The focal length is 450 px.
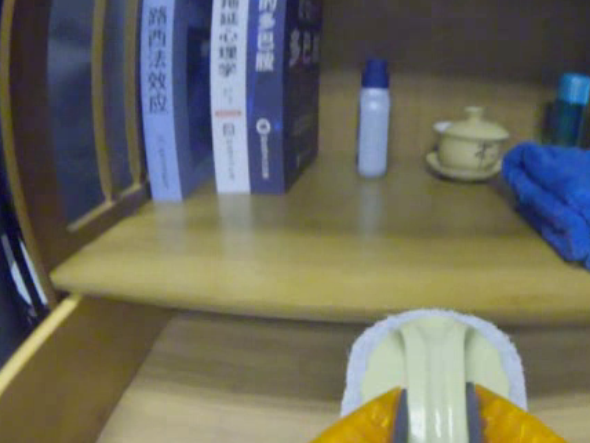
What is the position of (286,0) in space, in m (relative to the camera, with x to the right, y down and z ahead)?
(-0.022, -0.213, 0.347)

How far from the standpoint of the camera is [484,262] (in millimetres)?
277

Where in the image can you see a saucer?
(465,175)

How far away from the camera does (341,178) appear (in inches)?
18.07

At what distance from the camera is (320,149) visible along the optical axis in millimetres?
553

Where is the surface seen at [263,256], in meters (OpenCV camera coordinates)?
(-0.022, 0.026, 0.305)

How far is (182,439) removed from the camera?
0.928 feet

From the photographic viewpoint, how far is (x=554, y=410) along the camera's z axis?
26.7 centimetres

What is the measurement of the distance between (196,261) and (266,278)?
0.06m

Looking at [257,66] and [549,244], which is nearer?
[549,244]

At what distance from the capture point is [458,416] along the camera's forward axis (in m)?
0.11

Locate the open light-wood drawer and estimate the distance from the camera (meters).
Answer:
(211, 399), 0.323 meters

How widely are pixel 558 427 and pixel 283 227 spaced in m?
0.27

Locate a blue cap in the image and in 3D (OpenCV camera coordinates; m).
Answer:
[375,73], at (0.073, -0.168, 0.423)

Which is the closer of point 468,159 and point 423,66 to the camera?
point 468,159

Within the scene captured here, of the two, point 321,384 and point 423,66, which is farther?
point 423,66

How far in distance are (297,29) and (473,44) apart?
0.761 feet

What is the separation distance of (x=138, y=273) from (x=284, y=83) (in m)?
0.22

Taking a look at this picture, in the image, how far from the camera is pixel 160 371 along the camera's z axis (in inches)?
13.88

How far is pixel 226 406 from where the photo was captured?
0.32m
